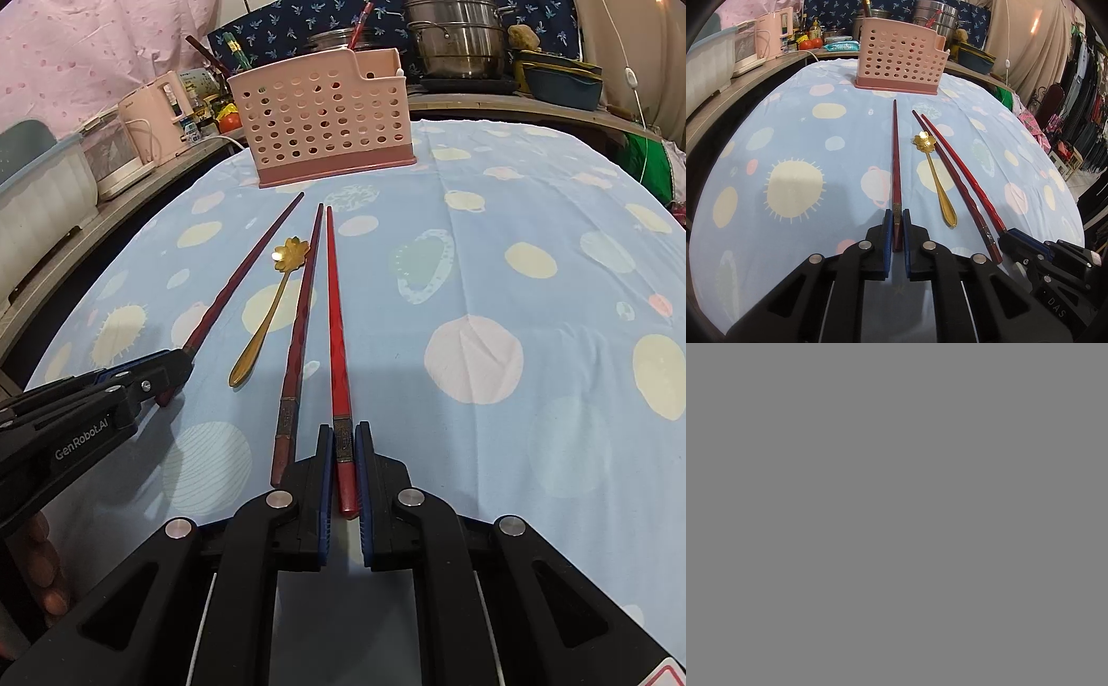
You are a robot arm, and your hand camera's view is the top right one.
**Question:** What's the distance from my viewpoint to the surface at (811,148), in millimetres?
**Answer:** 162 mm

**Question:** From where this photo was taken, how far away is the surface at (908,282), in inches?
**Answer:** 3.8 in

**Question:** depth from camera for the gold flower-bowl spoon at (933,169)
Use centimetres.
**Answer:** 17.2 cm

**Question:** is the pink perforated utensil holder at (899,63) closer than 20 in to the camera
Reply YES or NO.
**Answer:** YES

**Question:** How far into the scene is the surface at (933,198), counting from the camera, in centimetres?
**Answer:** 14.8 cm

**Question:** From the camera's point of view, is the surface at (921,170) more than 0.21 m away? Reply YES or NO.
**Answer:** NO

